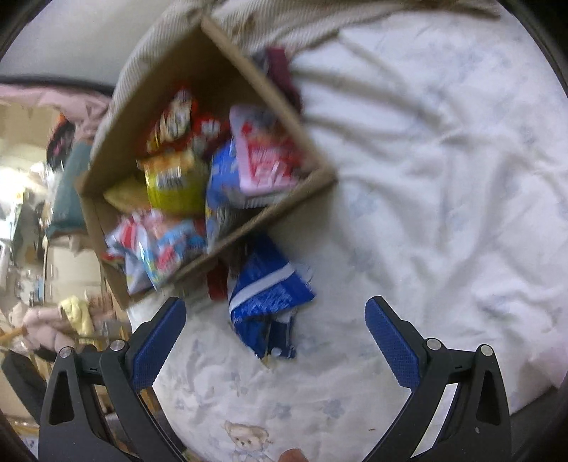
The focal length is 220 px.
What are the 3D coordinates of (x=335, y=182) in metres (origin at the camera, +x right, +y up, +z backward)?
(0.054, 0.049, -0.187)

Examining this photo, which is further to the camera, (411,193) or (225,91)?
(225,91)

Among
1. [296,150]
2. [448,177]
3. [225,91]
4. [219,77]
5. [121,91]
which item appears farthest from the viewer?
[121,91]

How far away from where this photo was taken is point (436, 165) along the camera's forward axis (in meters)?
0.130

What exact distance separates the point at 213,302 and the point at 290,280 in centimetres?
12.2

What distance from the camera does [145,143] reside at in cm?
20.2

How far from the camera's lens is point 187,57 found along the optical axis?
0.146m

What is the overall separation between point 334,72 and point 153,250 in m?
0.249

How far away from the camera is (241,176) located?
0.154 meters

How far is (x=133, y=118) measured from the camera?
0.179 meters

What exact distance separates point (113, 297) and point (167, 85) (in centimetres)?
239.5

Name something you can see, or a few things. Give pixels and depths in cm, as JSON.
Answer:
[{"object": "blue packet", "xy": [264, 291], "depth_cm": 16.9}]

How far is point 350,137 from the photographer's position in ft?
0.585

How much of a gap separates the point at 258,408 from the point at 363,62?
0.400 m

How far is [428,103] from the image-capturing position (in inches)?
4.94

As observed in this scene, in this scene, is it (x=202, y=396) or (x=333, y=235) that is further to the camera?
(x=202, y=396)

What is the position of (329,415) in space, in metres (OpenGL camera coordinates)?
(0.050, -0.168, -0.149)

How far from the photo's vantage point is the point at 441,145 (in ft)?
0.416
